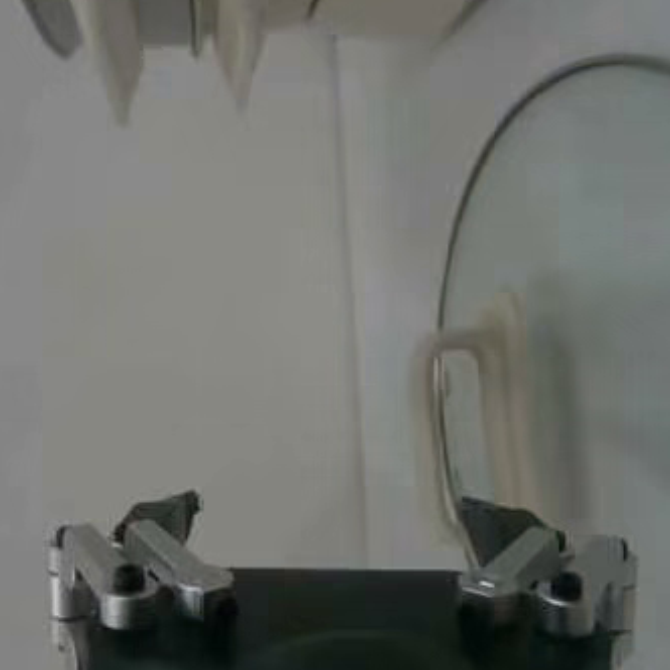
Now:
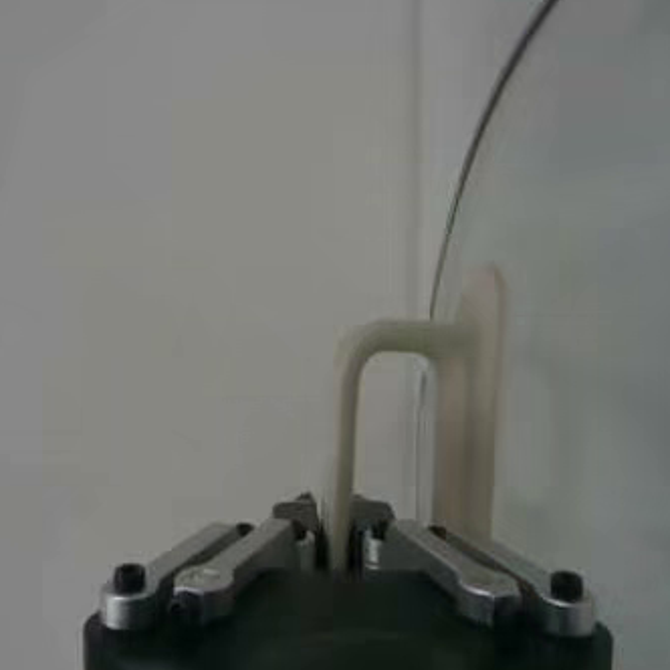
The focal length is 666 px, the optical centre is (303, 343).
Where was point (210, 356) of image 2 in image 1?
[178, 432]
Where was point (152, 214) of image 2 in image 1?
[120, 312]
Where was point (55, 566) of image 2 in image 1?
[46, 636]
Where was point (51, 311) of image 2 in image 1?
[33, 403]
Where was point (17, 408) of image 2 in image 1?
[4, 493]
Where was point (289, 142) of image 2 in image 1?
[236, 242]
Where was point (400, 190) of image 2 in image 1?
[334, 277]
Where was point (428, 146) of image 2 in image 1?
[355, 241]
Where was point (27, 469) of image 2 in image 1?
[16, 548]
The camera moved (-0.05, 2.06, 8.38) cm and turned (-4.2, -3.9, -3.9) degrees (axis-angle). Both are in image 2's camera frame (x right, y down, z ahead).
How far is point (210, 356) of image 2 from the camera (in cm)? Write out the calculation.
In image 1: (178, 432)
Lens distortion: small
Corrected for the turn = (178, 432) rotated by (4.2, 3.9, 3.9) degrees = (221, 375)
Shift in y = 375 − 356 = 19 px
Pixels from centre = 375 − 343 = 32 px
Depth = (focal length × move down − pixels from centre × move ahead) / shift = (666 × 2.06 − 32 × 8.38) / 19 = (1371.96 − 268.16) / 19 = 1103.8 / 19 = 58.1 cm
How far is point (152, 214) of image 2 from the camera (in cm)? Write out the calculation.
In image 1: (120, 312)
Lens distortion: small
Corrected for the turn = (120, 312) rotated by (4.2, 3.9, 3.9) degrees = (171, 253)
Shift in y = 253 − 214 = 39 px
Pixels from centre = 253 − 343 = -90 px
Depth = (focal length × move down − pixels from centre × move ahead) / shift = (666 × 2.06 − (-90) × 8.38) / 39 = (1371.96 − (-754.2)) / 39 = 2126.16 / 39 = 54.5 cm
